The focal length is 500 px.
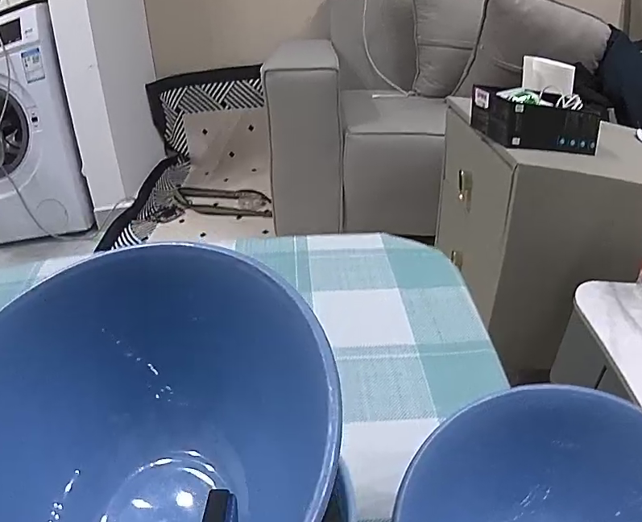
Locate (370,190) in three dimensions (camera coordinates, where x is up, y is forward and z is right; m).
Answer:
(0.191, 1.308, 0.131)

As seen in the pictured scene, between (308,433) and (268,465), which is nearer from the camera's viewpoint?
(308,433)

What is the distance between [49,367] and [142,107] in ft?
5.797

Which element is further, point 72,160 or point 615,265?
point 72,160

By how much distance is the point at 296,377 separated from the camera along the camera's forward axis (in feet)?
0.493

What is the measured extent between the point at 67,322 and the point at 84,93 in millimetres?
1466

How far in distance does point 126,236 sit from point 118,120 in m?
0.406

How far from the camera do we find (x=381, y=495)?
25.6cm

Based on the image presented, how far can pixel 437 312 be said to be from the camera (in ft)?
1.338

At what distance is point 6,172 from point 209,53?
2.945 ft

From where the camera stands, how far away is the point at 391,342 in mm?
374

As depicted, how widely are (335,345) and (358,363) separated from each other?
0.083ft

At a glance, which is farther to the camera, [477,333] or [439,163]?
[439,163]

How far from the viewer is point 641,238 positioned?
66.2 centimetres

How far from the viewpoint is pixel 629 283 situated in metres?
0.632

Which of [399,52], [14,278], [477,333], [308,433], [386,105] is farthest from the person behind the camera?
[399,52]

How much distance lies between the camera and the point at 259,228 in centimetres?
154.4

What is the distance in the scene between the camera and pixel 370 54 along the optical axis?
169.0cm

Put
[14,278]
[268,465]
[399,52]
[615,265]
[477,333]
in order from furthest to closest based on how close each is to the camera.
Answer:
[399,52] > [615,265] > [14,278] > [477,333] > [268,465]

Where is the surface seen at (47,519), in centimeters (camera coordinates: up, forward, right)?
(-10.1, 15.8, -11.3)

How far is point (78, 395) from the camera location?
0.619ft

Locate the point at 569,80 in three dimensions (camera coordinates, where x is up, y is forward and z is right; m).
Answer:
(0.379, 0.838, 0.481)

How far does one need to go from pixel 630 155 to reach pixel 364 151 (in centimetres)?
66.3
